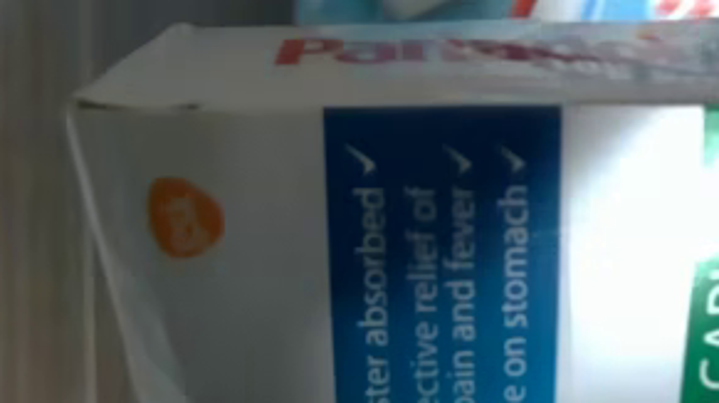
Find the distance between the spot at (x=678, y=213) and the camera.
0.052 m or so.

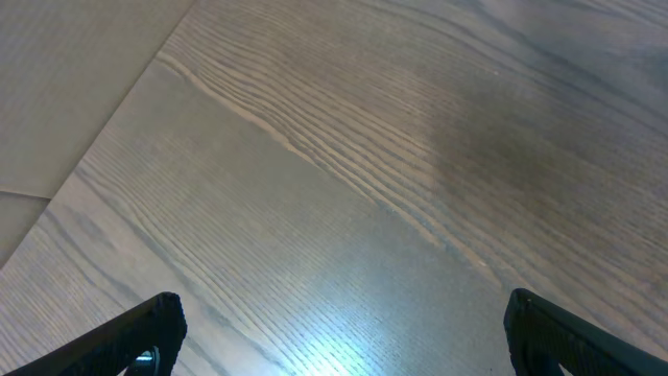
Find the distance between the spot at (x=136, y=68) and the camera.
0.464 m or so.

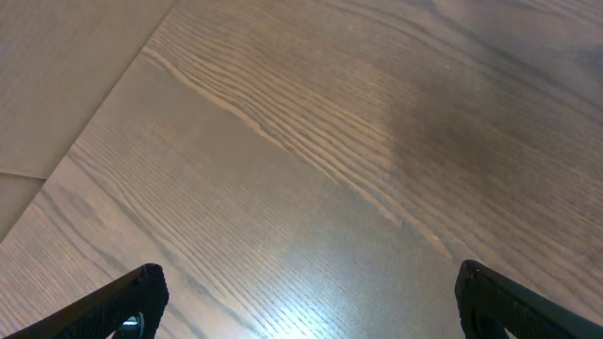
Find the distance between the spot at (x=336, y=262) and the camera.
0.333 m or so.

